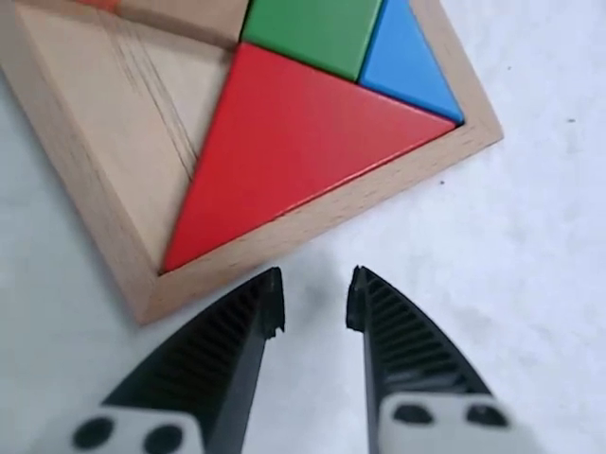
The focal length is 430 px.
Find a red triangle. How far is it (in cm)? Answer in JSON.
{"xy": [297, 131], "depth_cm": 11.8}
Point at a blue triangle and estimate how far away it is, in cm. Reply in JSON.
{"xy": [401, 68], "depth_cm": 12.1}
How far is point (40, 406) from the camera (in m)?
0.121
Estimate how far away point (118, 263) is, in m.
0.116
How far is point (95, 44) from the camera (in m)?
0.118
